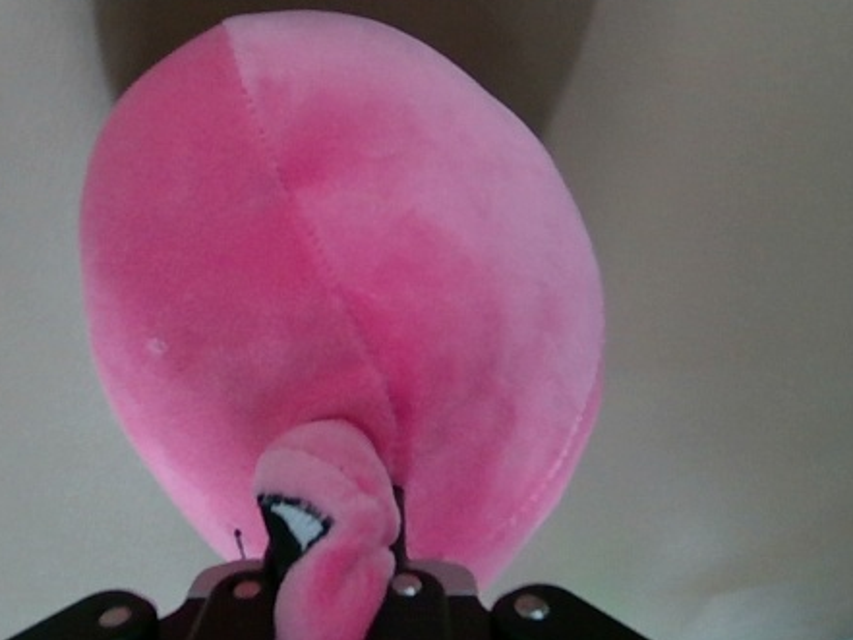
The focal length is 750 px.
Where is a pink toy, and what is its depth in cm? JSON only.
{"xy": [343, 279], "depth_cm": 15.7}
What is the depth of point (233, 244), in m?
0.160
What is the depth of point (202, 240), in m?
0.162
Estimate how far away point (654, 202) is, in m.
0.321
